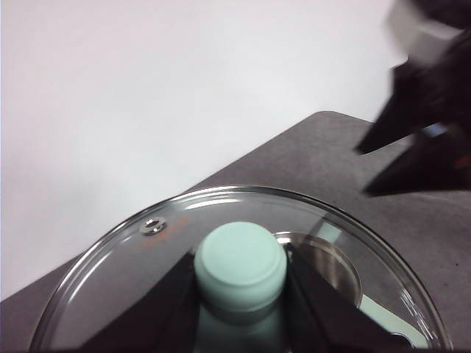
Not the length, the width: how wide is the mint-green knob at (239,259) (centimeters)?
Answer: Somewhere near 2.8cm.
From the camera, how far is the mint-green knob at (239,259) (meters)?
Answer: The camera is 0.104m from the mint-green knob at (239,259).
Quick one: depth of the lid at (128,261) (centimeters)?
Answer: Depth: 15.6cm.
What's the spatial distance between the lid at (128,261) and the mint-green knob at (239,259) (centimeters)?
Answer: Close to 7.5cm.
